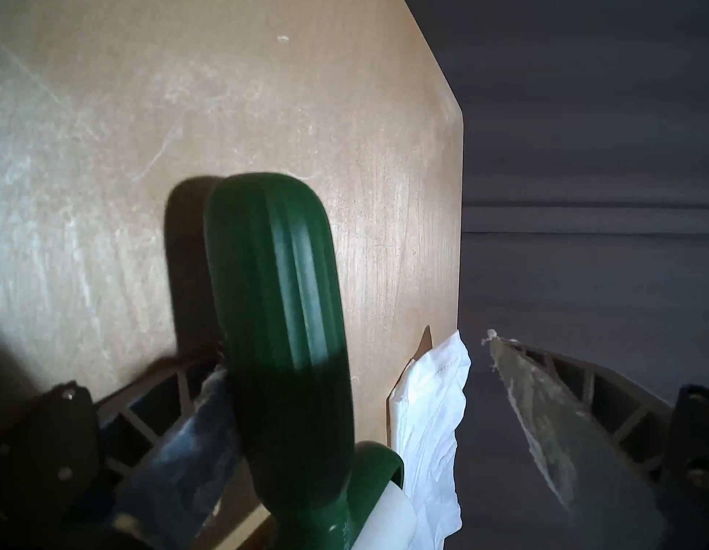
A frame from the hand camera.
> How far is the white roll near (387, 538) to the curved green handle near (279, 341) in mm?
98 mm.
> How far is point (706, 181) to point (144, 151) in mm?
1102 mm.
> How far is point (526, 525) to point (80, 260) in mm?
1306 mm.
